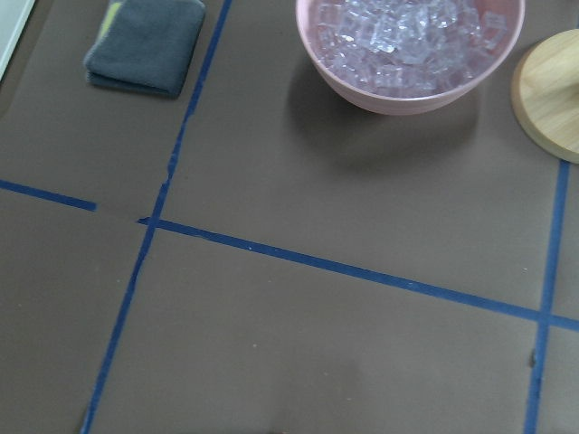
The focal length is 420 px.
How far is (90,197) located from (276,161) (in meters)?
0.216

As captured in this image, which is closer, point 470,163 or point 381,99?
point 381,99

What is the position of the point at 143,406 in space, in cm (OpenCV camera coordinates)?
(-14.6, 18.9, 41.3)

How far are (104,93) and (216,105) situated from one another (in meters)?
0.143

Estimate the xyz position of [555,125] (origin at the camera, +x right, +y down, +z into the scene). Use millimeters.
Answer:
(265, -91, 417)

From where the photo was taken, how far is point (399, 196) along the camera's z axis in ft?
1.413

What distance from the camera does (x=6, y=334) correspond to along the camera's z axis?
1.472 feet

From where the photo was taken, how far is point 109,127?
493 mm

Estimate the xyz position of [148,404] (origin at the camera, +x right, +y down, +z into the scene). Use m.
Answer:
(-0.140, 0.187, 0.413)

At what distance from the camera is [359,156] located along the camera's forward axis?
0.446 meters

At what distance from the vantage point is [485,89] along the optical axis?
0.447m

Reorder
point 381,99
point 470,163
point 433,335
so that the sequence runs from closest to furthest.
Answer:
1. point 381,99
2. point 433,335
3. point 470,163

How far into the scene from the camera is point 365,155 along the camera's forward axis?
1.461 feet

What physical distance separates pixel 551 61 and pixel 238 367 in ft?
1.466

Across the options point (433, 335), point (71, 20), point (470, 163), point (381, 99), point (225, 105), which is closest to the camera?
point (381, 99)

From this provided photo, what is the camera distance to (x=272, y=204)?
1.463ft

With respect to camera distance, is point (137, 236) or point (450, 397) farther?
point (137, 236)

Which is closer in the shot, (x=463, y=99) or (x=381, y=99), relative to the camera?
(x=381, y=99)

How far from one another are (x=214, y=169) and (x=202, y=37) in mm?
172

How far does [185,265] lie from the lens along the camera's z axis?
44.2 cm

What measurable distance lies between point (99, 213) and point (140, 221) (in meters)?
0.050

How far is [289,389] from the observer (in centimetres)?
40.0

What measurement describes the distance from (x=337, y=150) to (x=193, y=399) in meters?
0.293
